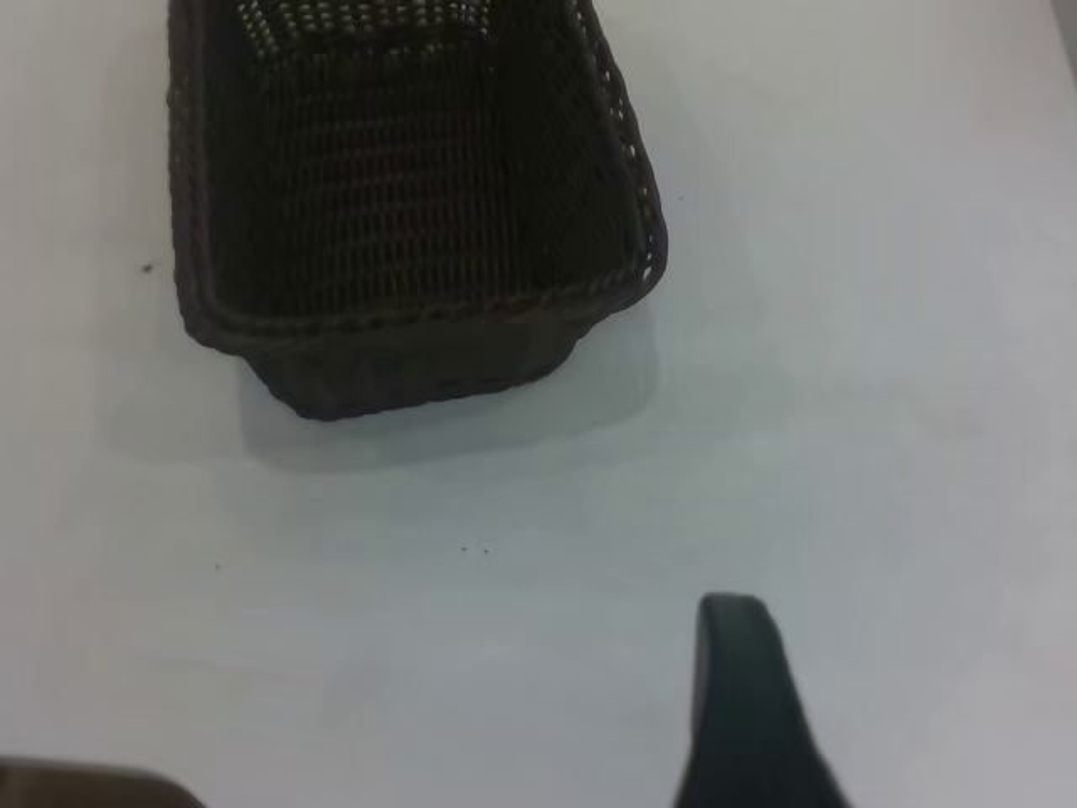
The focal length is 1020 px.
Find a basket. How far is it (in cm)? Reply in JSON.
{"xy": [416, 206], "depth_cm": 53.5}
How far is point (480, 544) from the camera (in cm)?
44.7
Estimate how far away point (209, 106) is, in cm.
43.8
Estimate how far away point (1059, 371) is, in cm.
50.3
